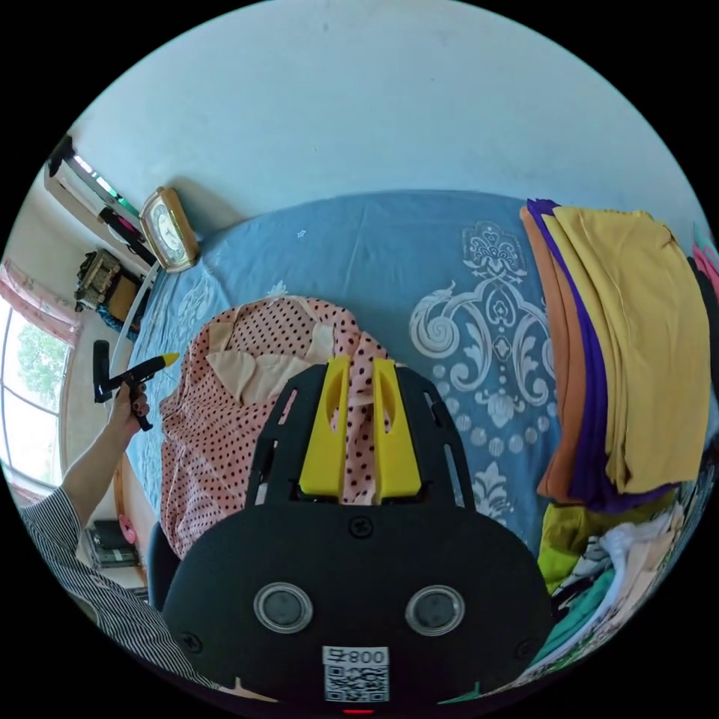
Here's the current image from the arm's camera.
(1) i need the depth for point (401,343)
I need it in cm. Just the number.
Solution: 31.6
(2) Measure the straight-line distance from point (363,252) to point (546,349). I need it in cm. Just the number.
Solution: 37.3
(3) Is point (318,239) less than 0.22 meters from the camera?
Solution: no
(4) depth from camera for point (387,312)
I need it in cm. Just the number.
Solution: 33.8
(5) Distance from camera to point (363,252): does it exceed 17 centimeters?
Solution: yes
